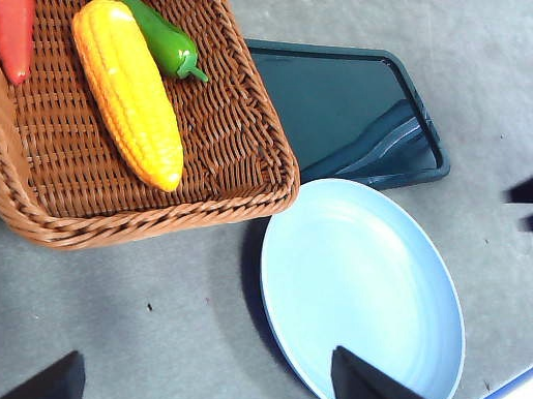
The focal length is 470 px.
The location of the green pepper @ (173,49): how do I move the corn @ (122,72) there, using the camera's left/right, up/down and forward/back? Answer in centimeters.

2.9 cm to the right, 3.4 cm up and 4.5 cm forward

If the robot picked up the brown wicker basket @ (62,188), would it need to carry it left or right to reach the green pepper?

right

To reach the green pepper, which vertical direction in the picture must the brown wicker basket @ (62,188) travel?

up

